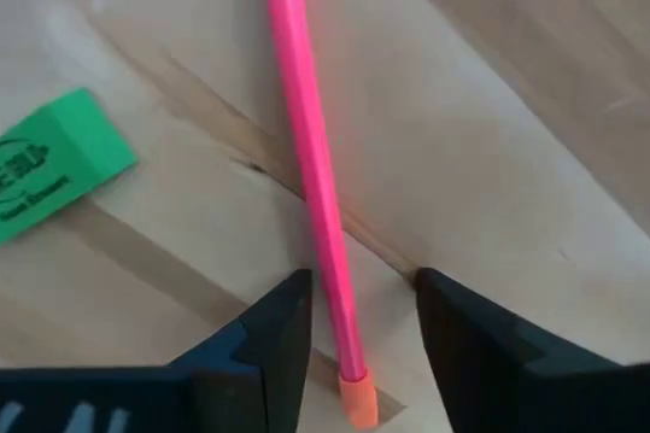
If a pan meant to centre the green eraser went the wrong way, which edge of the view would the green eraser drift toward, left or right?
left
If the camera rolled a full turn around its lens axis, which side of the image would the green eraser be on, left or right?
left
